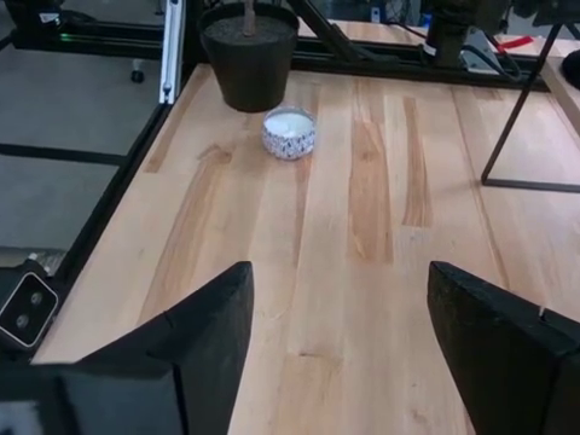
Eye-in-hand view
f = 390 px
The difference in camera distance, the point at (104, 175) minus the point at (541, 410), is 157.6 centimeters.
The camera is separated from the point at (326, 278) by 34.7 centimeters.
The depth of the point at (22, 331) is 28.6 centimeters.
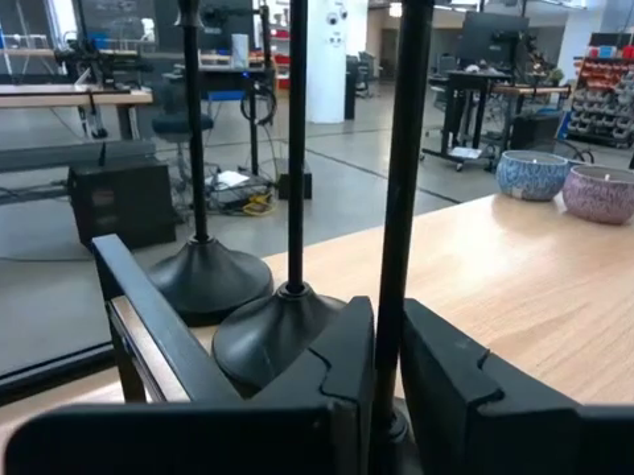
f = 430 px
The difference in camera distance, the point at (225, 38) minus the point at (324, 314), is 350.2 centimeters.
The camera is separated from the point at (333, 267) by 26.2 centimeters.
The depth of the point at (492, 34) is 397.2 centimeters.
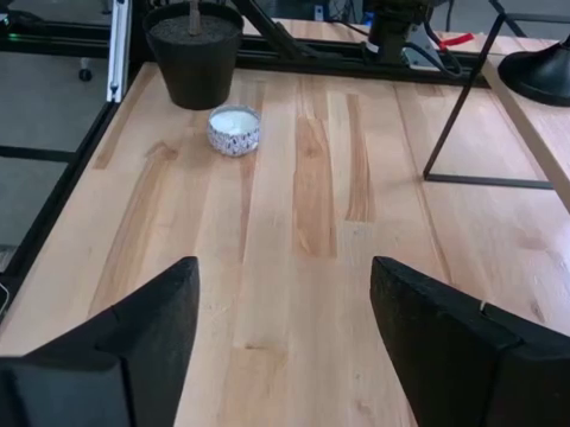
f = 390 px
The difference in camera distance, the point at (188, 94) minus the point at (287, 282), is 13.4 centimeters.
The camera is separated from the point at (234, 91) by 53.2 centimeters.
The depth of the point at (483, 95) is 57.8 centimeters.
